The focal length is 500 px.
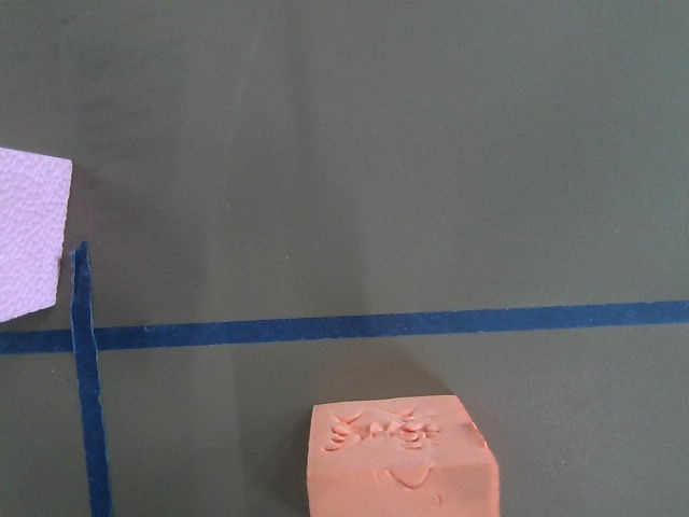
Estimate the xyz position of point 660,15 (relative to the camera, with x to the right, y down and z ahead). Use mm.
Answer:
(129, -100, 202)

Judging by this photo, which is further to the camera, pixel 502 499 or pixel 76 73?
pixel 502 499

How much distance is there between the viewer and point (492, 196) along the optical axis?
0.684 feet

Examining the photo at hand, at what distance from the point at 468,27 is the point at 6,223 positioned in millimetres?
185

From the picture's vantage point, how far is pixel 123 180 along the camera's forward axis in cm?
20.4

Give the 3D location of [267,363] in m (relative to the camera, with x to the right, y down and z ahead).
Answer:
(-0.033, 0.044, 0.213)

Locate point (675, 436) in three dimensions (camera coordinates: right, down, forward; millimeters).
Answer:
(147, 78, 220)

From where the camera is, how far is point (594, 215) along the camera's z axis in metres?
0.210

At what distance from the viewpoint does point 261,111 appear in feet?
0.665

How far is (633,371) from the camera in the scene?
0.712 feet

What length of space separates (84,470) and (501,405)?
0.598 ft

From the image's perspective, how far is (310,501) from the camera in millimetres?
158

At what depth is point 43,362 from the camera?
21.0cm

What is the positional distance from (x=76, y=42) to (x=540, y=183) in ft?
0.645

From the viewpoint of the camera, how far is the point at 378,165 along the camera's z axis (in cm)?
20.6

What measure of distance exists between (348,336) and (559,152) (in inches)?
4.60

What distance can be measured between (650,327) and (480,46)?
0.458 feet

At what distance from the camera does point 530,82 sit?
20.4cm

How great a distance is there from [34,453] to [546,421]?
0.727 feet
